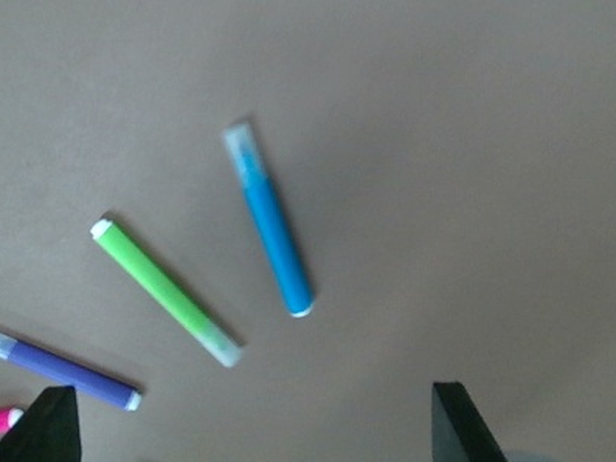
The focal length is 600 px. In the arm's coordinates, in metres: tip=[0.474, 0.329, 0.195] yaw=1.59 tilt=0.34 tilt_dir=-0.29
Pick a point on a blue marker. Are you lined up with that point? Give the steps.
Blue marker: at (258, 193)
Going straight down, the gripper lands at: (309, 131)
Offset right in the image ~ -0.030 m
Offset up in the image ~ -0.036 m
Image right, in the arm's axes = (cos(yaw), sin(yaw)) = (cos(1.59), sin(1.59)) = (-0.019, 1.000)
Image up, in the arm's axes = (-sin(yaw), cos(yaw)) = (-1.000, -0.019)
Move = offset right * image right + offset up * image up = -0.030 * (-0.019, 1.000) + (-0.036) * (-1.000, -0.019) = (0.037, -0.029) m
Goal = tip + move = (0.474, 0.329) + (0.037, -0.029) = (0.511, 0.300) m
Distance to move = sqrt(0.037**2 + (-0.029)**2) = 0.047 m
Lined up (within 0.02 m)? 0.047 >= 0.02, so no
